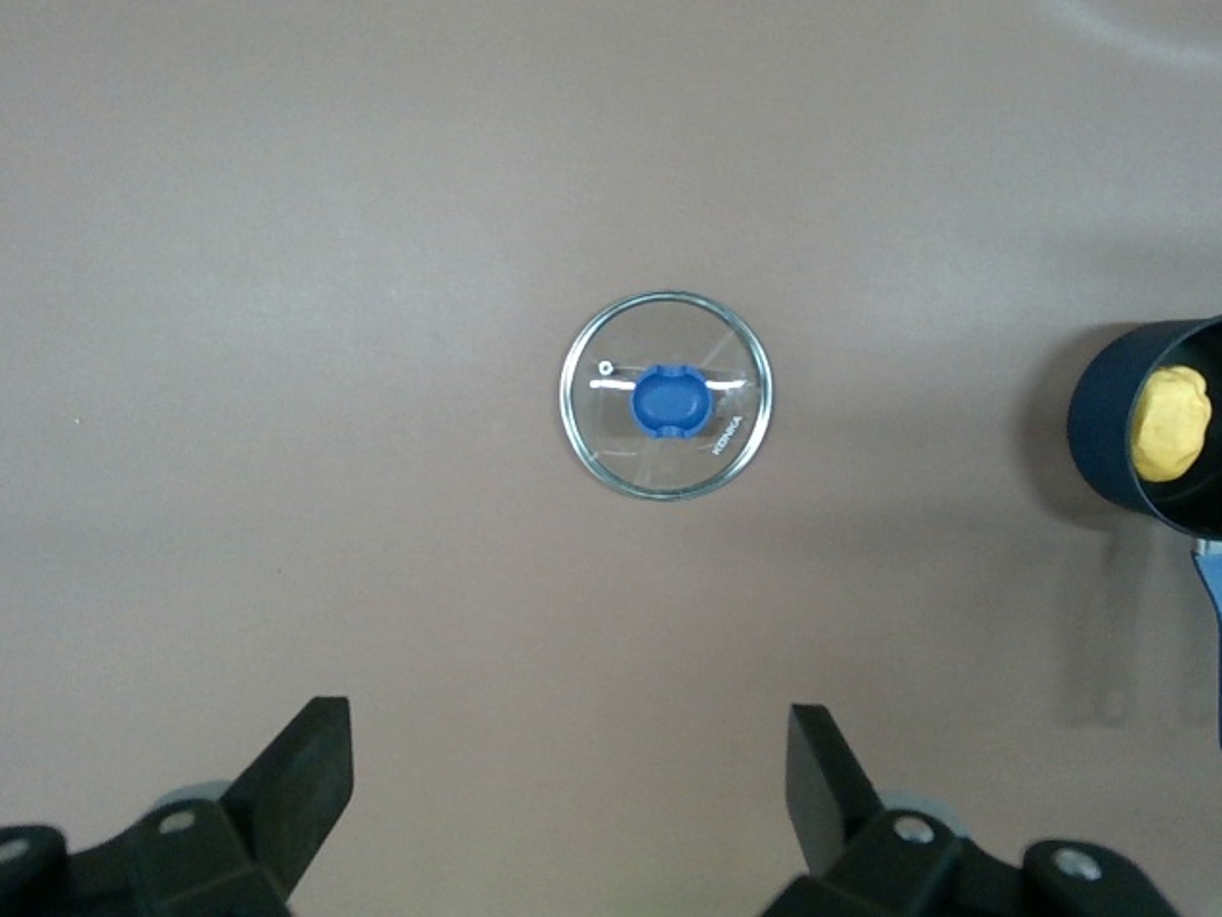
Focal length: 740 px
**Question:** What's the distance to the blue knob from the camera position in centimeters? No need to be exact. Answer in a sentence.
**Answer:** The blue knob lies at roughly 56 cm from the camera.

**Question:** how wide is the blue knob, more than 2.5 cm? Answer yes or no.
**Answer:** Yes.

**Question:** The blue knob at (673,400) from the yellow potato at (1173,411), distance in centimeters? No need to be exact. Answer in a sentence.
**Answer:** The estimated distance from the yellow potato at (1173,411) to the blue knob at (673,400) is 39 cm.

